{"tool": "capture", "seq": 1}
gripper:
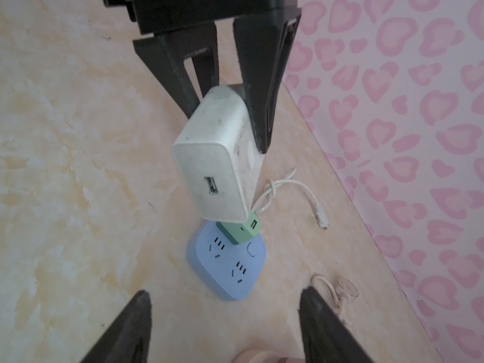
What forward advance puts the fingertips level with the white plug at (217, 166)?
0.046 m

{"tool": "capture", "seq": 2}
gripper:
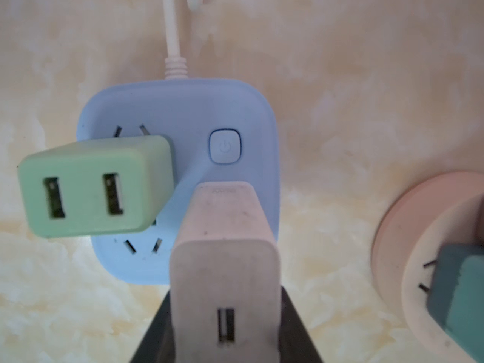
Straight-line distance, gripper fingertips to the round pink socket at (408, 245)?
0.109 m

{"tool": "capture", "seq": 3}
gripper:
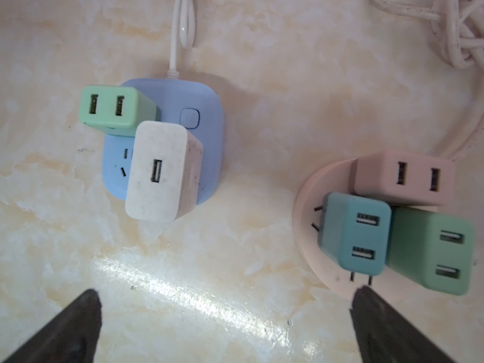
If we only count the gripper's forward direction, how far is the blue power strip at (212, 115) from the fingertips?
0.134 m

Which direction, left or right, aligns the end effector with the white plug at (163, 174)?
Left

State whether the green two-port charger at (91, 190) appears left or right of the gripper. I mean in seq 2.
Left

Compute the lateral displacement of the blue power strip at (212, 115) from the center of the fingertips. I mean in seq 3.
Left 0.007 m

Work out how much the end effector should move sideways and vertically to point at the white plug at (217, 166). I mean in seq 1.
Left 0.002 m / up 0.029 m

